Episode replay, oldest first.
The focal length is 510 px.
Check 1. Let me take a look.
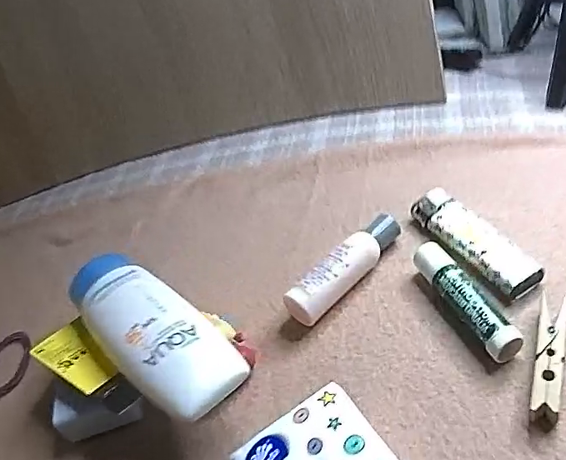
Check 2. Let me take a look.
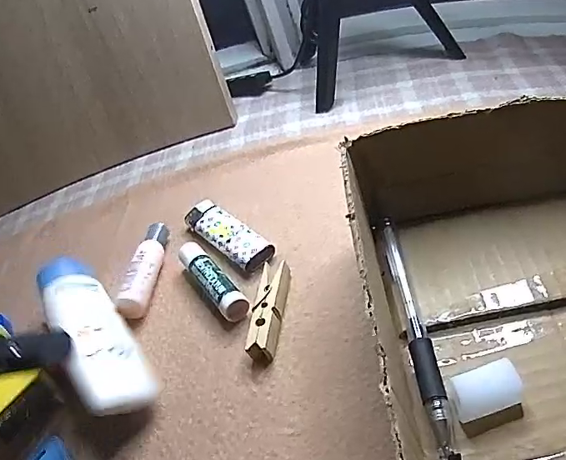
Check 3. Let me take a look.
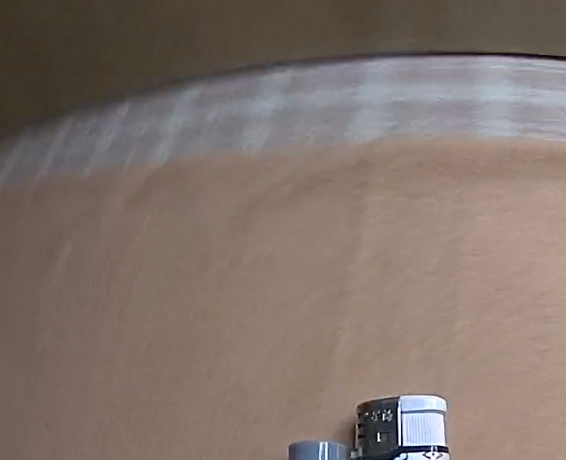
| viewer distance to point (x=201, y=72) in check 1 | 0.399m |
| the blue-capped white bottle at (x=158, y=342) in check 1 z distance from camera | 0.212m |
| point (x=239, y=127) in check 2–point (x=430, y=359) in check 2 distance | 0.297m |
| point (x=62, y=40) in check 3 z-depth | 0.260m |
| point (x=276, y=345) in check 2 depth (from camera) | 0.257m |
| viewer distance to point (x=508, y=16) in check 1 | 0.397m |
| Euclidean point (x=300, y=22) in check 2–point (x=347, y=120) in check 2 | 0.155m |
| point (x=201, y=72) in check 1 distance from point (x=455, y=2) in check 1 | 0.235m |
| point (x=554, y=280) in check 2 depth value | 0.228m |
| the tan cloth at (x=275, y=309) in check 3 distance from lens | 0.168m |
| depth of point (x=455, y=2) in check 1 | 0.433m |
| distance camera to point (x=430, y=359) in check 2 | 0.209m |
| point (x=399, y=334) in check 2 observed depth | 0.229m |
